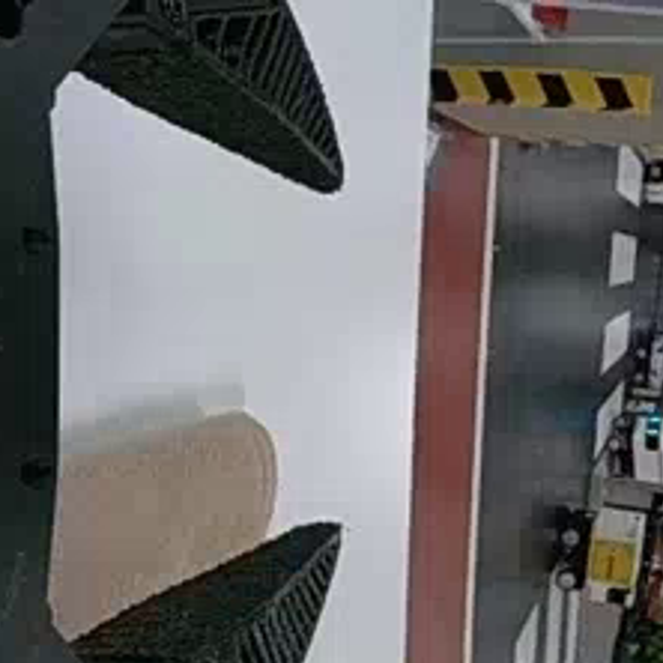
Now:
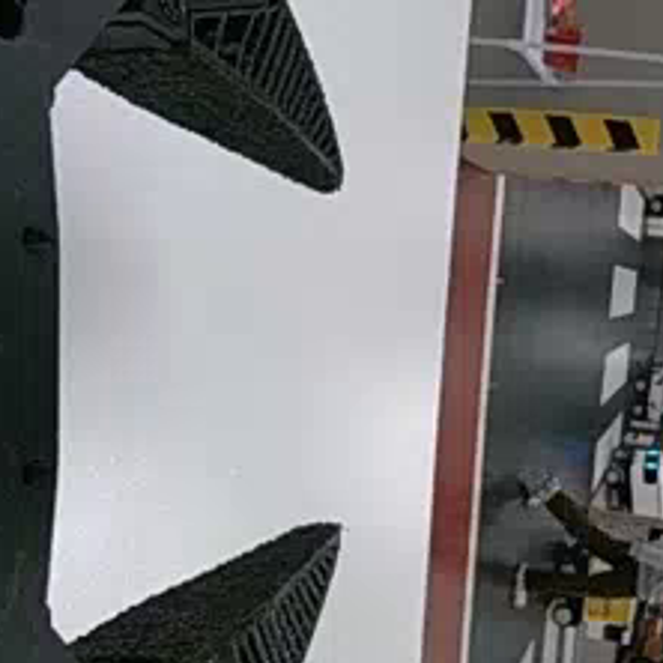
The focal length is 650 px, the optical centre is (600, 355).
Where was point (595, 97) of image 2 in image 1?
[587, 53]
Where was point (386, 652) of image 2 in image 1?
[367, 594]
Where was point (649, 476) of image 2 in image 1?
[651, 442]
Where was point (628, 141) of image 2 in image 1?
[621, 100]
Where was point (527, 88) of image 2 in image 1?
[517, 45]
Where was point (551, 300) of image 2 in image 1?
[548, 267]
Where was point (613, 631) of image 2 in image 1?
[617, 594]
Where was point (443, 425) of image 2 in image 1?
[442, 392]
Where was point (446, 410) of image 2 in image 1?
[444, 377]
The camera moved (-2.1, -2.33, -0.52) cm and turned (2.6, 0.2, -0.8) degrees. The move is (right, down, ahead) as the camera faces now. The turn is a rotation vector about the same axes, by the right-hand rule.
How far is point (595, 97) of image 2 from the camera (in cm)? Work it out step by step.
In image 1: (587, 53)
Lens distortion: small
With the camera's turn undone = (587, 53) rotated by (-2.6, -0.2, 0.8) degrees = (589, 88)
Disparity in y = 88 - 97 = -9 px, too small to triangulate
Estimated depth: about 199.4 cm
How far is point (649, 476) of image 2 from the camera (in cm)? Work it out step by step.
In image 1: (651, 442)
Lens distortion: small
With the camera's turn undone = (651, 442) rotated by (-2.6, -0.2, 0.8) degrees = (648, 473)
Disparity in y = 473 - 476 = -3 px, too small to triangulate
Estimated depth: about 742.3 cm
